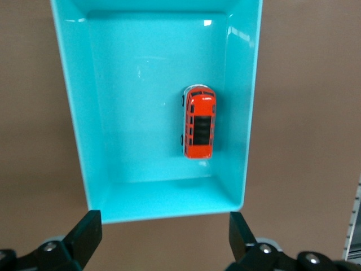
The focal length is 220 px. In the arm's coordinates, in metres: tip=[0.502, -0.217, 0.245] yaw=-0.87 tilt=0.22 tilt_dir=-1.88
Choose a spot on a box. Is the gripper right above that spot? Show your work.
Box: pixel (162, 197)
Where the gripper would land: (158, 128)
Gap right in the image ≈ 0.001 m
Gap up in the image ≈ -0.113 m
Image right, in the arm's axes = (cos(yaw), sin(yaw)) = (cos(-0.87), sin(-0.87)) = (0.645, -0.764)
Image up, in the arm's axes = (-sin(yaw), cos(yaw)) = (0.764, 0.645)
Move = gap right · image right + gap up · image up = 0.001 · (0.645, -0.764) + (-0.113) · (0.764, 0.645) = (-0.086, -0.074) m
New position = tip + move = (0.502, -0.217) + (-0.086, -0.074) = (0.416, -0.291) m
Distance to move = √((-0.086)² + (-0.074)²) = 0.113 m
Lined up (within 0.02 m)? 0.113 ≥ 0.02, so no
